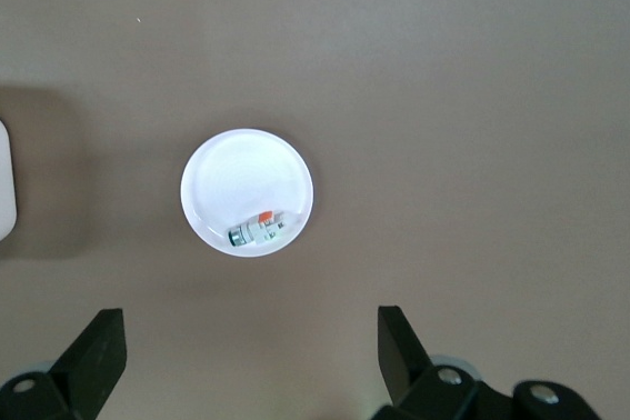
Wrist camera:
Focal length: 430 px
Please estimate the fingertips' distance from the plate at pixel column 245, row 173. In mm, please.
Roughly 445 mm.
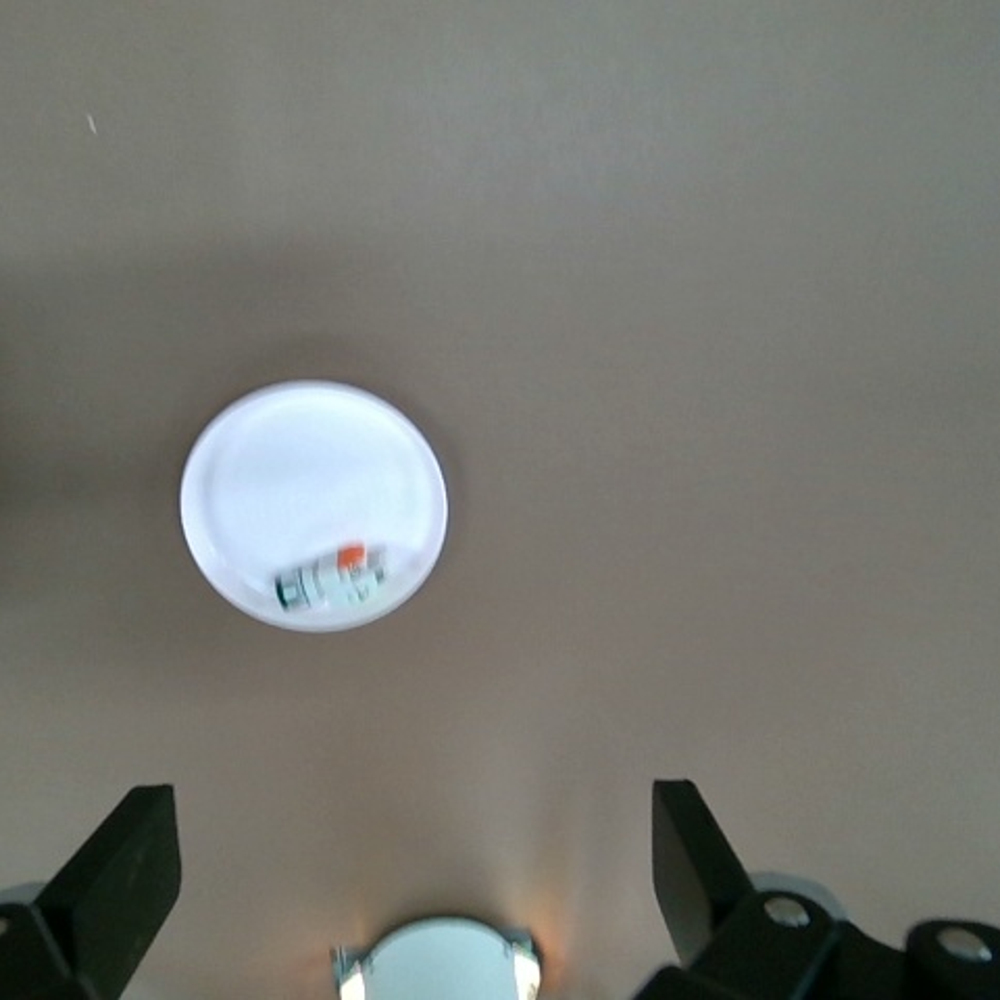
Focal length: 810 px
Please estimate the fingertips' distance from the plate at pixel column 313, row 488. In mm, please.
Roughly 425 mm.
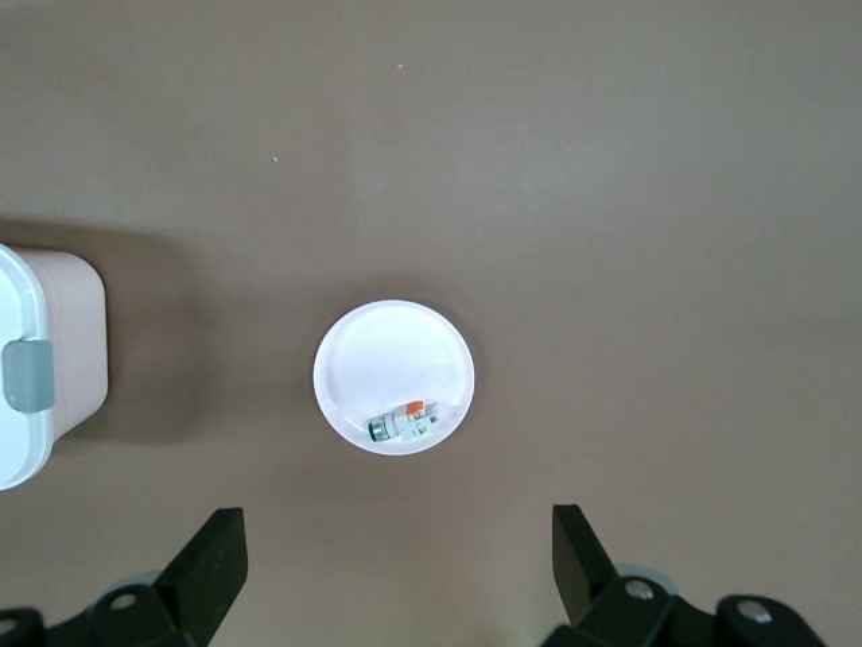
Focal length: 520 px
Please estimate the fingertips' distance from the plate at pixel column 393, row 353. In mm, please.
Roughly 442 mm.
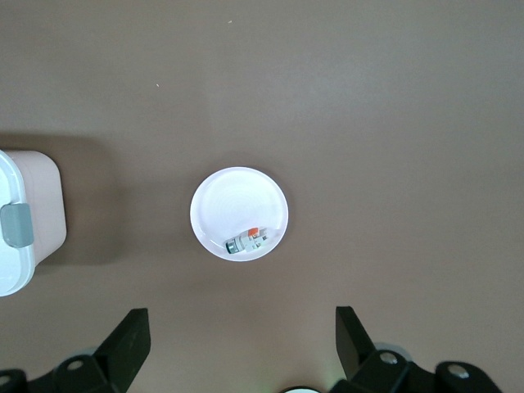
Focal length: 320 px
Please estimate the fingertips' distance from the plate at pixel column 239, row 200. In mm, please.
Roughly 443 mm.
